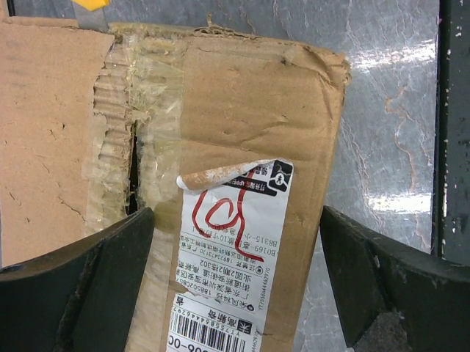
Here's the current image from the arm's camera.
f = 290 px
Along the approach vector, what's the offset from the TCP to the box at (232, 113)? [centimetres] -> 1.9cm along the approach axis.
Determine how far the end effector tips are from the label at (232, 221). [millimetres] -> 18mm.
